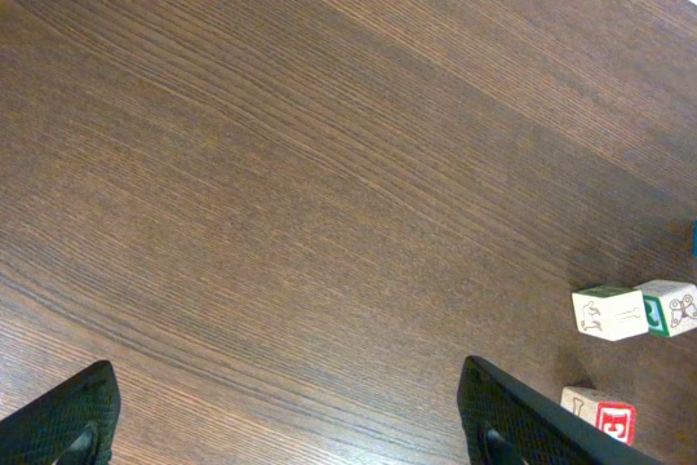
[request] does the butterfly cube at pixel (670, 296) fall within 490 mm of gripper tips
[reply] Yes
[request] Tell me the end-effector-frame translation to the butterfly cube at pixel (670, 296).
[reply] Right by 268 mm; down by 96 mm; forward by 173 mm
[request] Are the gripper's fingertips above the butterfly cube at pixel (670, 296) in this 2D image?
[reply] No
